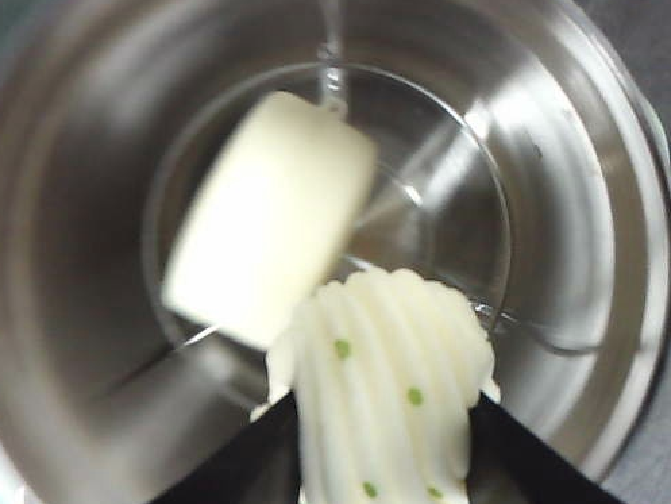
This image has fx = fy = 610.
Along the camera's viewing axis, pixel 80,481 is 14.6 centimeters out.
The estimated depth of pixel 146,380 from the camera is 17.4 centimeters.
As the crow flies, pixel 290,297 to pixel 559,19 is 9.4 centimeters.
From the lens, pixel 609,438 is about 16.3 centimeters away.
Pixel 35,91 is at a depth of 13.3 centimeters.
